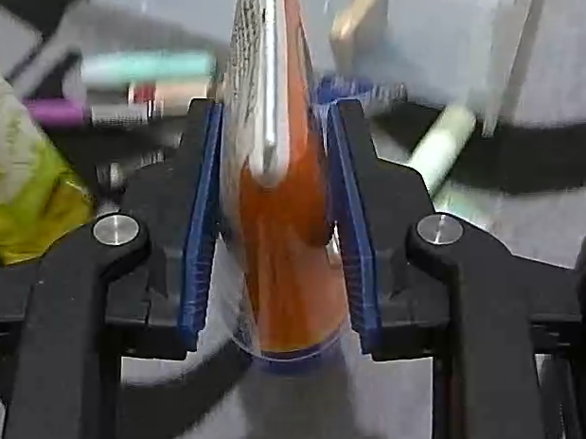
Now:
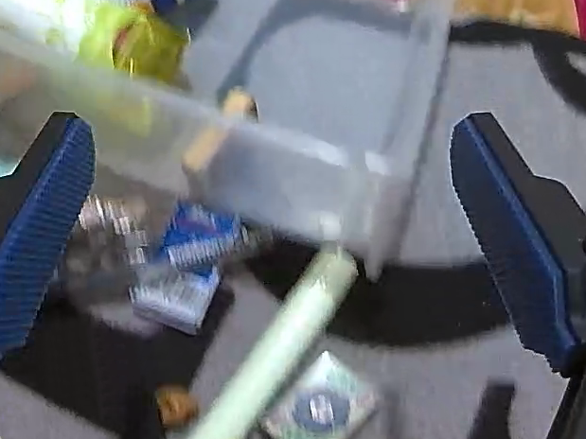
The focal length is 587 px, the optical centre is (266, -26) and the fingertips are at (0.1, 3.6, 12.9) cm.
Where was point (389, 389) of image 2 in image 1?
[504, 226]
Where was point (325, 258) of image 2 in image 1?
[448, 113]
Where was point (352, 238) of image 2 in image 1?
[472, 92]
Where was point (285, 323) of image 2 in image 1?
[414, 162]
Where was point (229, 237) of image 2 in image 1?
[367, 96]
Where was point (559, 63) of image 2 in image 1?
out of view
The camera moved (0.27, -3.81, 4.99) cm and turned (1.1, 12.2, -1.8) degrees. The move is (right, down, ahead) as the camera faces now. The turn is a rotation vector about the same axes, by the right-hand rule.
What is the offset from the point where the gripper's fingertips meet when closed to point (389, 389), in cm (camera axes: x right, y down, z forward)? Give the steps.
Same point in image 1: (504, 226)
Lens distortion: too large to triangulate
Estimated depth ≈ 16.4 cm
Right of the camera ≈ 4.3 cm
Down from the camera ≈ 14.5 cm
Offset = (right, down, depth) − fingertips = (4.3, 14.5, 16.4) − (0.1, 3.6, 12.9) = (4.2, 10.9, 3.5) cm
Between the fingers? no
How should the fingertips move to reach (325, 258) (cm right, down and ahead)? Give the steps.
Same point in image 1: (448, 113)
Lens distortion: too large to triangulate
Estimated depth ≈ 19.3 cm
Right of the camera ≈ 2.1 cm
Down from the camera ≈ 10.2 cm
Offset = (right, down, depth) − fingertips = (2.1, 10.2, 19.3) − (0.1, 3.6, 12.9) = (2.0, 6.6, 6.4) cm
Between the fingers? no
